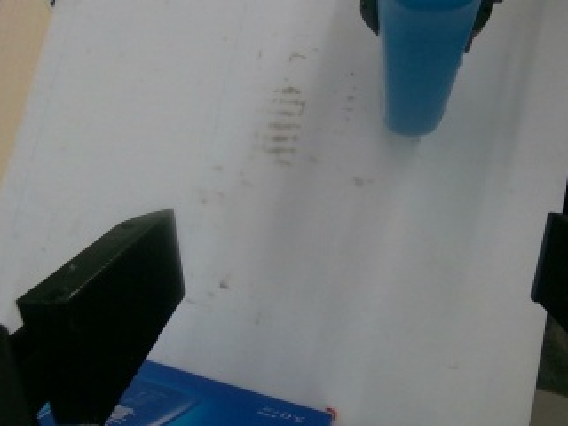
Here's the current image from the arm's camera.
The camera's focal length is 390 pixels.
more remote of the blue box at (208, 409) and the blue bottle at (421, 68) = blue box
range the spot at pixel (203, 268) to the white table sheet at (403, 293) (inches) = 6.7
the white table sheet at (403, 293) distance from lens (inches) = 11.8
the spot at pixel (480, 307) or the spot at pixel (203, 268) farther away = spot at pixel (203, 268)
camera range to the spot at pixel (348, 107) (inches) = 13.1
